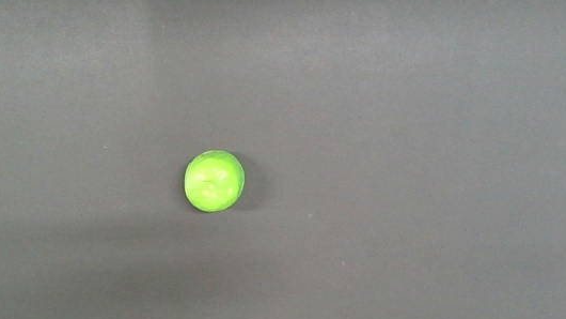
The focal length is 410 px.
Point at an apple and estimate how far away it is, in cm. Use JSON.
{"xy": [215, 182], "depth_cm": 49.4}
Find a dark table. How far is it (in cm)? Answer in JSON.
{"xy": [393, 110], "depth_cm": 53.8}
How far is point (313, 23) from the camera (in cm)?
51.2
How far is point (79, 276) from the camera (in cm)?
60.1
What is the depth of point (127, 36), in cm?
51.8
